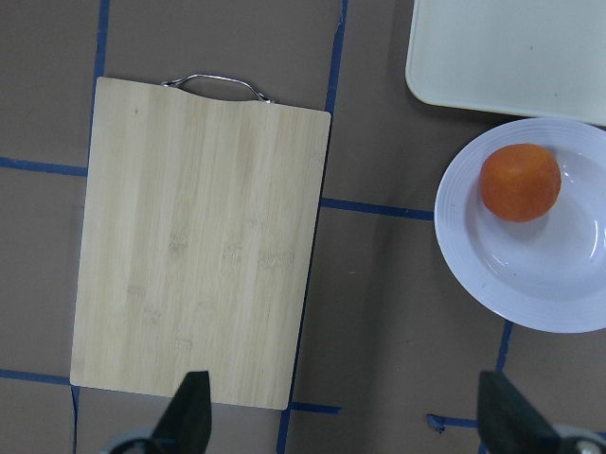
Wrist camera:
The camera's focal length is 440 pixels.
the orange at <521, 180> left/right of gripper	right
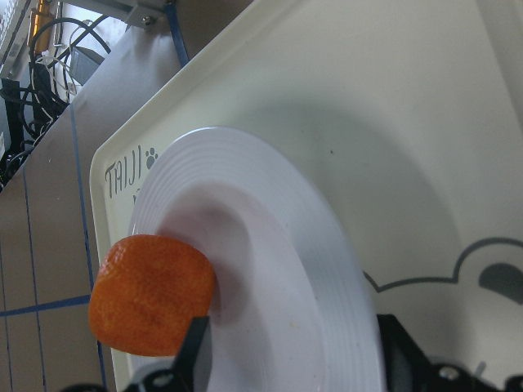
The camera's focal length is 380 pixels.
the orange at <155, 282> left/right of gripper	left
